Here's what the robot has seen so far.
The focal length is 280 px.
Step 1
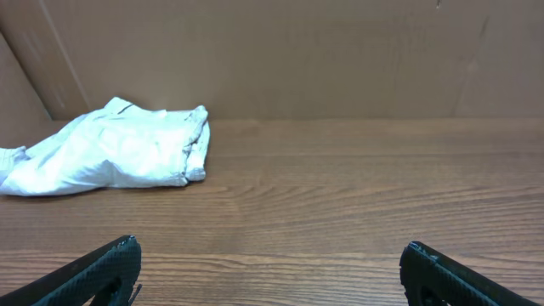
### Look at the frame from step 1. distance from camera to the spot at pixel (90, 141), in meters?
About 0.449m.

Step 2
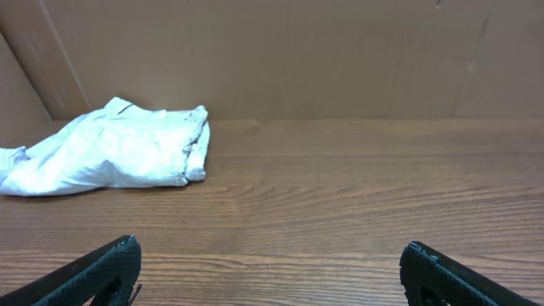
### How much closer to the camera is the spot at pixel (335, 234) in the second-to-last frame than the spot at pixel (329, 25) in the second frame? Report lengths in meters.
0.189m.

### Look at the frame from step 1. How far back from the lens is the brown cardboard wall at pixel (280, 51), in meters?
About 0.541m.

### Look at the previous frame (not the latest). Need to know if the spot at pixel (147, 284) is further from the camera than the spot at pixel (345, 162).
No.

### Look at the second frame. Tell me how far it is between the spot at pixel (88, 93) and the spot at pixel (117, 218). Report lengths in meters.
About 0.382m.

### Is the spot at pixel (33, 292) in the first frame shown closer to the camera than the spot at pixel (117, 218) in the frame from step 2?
Yes.

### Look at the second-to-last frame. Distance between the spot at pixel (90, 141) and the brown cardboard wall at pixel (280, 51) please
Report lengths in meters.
About 0.374m.

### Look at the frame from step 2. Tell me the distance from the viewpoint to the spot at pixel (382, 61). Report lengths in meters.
About 0.546m.

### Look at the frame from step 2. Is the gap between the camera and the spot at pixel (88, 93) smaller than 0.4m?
No.

